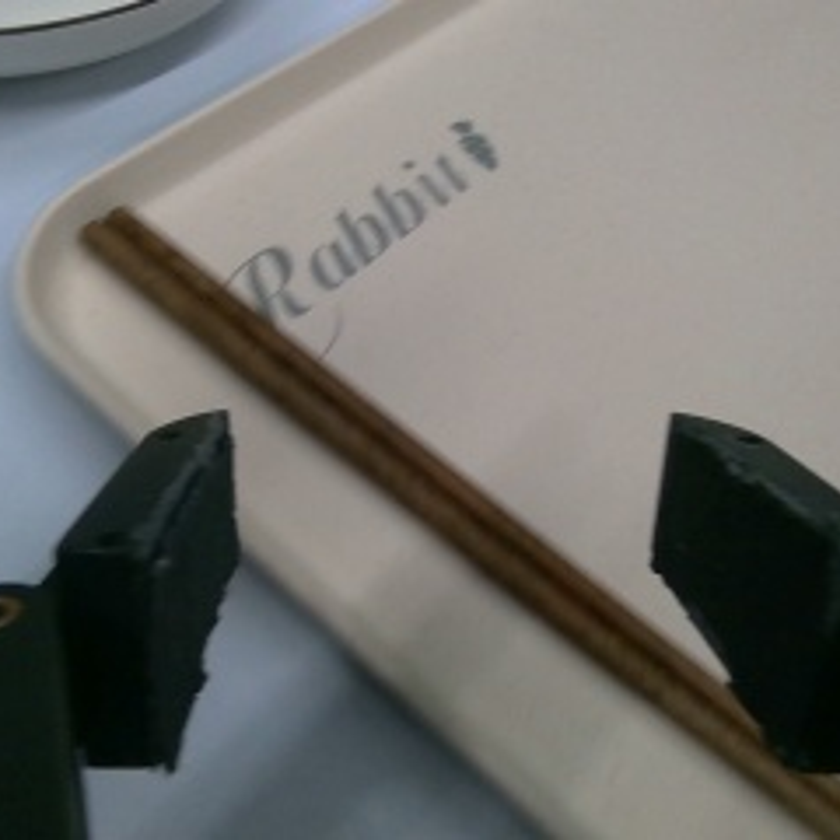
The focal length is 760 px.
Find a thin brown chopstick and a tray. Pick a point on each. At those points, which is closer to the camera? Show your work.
Thin brown chopstick: pixel (327, 407), depth ≈ 16.3 cm
Tray: pixel (596, 218), depth ≈ 20.1 cm
Compare the depths: 16.3 < 20.1
Answer: thin brown chopstick
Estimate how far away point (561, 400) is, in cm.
17.1
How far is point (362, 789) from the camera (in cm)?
12.9
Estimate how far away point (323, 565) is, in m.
0.146
